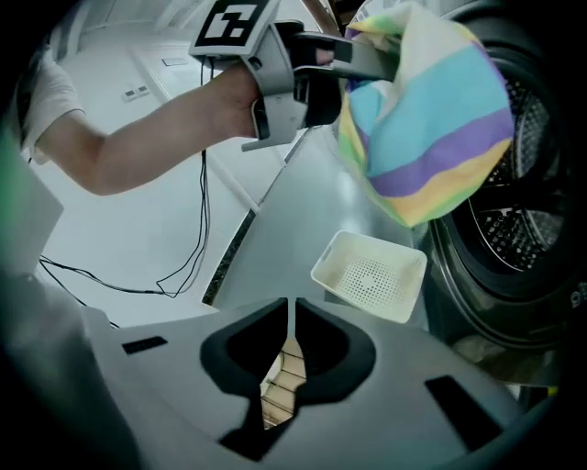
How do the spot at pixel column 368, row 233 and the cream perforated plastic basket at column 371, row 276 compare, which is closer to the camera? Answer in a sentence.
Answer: Of the cream perforated plastic basket at column 371, row 276 and the spot at pixel column 368, row 233, the one nearer the lens is the cream perforated plastic basket at column 371, row 276.
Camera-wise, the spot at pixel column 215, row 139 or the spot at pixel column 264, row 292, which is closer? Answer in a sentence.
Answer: Of the spot at pixel column 215, row 139 and the spot at pixel column 264, row 292, the shallower in depth is the spot at pixel column 215, row 139.
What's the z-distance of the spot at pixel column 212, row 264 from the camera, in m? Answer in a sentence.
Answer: From the lens, the spot at pixel column 212, row 264 is about 0.924 m away.
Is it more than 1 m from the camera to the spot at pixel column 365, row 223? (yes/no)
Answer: no
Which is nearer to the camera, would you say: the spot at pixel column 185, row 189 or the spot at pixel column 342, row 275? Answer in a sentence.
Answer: Between the spot at pixel column 185, row 189 and the spot at pixel column 342, row 275, the lens is nearest to the spot at pixel column 342, row 275.
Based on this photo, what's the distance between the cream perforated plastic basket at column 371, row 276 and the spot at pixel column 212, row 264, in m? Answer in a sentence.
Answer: The actual distance between the cream perforated plastic basket at column 371, row 276 and the spot at pixel column 212, row 264 is close to 1.026 m.
